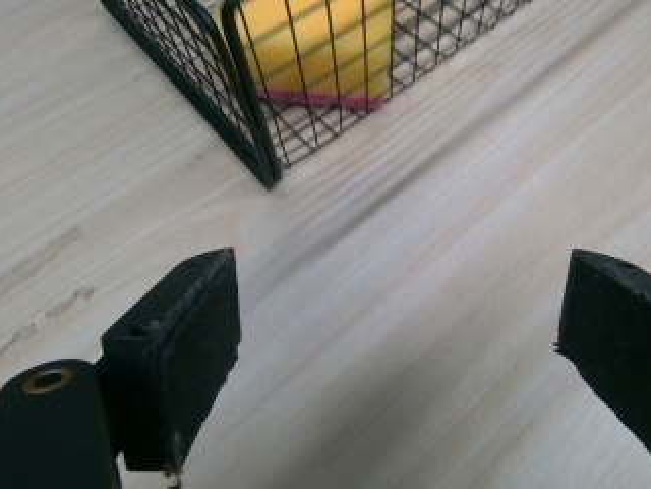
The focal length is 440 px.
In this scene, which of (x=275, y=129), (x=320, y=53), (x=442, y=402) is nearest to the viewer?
(x=442, y=402)

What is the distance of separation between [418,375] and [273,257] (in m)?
0.067

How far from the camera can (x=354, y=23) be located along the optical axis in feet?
0.525

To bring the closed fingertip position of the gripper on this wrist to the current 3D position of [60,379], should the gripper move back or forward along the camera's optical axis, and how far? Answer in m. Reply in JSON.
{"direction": "back", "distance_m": 0.046}

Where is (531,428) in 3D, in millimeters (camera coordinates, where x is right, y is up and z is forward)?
(65, -58, 133)

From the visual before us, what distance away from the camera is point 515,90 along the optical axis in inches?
7.26

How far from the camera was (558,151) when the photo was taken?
0.558 ft

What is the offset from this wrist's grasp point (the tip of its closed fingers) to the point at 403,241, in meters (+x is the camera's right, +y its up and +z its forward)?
(0.010, 0.009, 0.051)

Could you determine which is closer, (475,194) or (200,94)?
(475,194)

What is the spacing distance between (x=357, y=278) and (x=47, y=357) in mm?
113

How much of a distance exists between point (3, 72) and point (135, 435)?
232 mm

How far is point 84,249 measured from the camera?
0.180 metres

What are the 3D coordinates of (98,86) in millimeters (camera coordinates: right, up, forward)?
(-105, 74, 215)

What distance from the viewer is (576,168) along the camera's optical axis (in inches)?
6.54

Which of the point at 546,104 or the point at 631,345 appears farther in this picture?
the point at 546,104

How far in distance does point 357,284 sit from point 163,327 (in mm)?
98

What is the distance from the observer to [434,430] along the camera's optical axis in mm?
137

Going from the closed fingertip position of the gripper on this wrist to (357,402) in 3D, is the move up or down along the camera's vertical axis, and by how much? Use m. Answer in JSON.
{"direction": "down", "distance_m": 0.044}

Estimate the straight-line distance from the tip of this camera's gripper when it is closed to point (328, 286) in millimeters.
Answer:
52

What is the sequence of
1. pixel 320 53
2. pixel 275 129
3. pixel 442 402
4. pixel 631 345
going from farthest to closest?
1. pixel 275 129
2. pixel 320 53
3. pixel 442 402
4. pixel 631 345

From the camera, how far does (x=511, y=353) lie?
0.143m

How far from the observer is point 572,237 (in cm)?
15.5

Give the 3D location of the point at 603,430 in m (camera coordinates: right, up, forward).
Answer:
(0.087, -0.058, 0.130)

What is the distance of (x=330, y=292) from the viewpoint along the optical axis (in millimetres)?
160

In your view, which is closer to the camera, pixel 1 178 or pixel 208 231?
pixel 208 231

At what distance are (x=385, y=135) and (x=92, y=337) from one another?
0.443 ft

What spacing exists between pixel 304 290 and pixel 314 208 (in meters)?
0.033
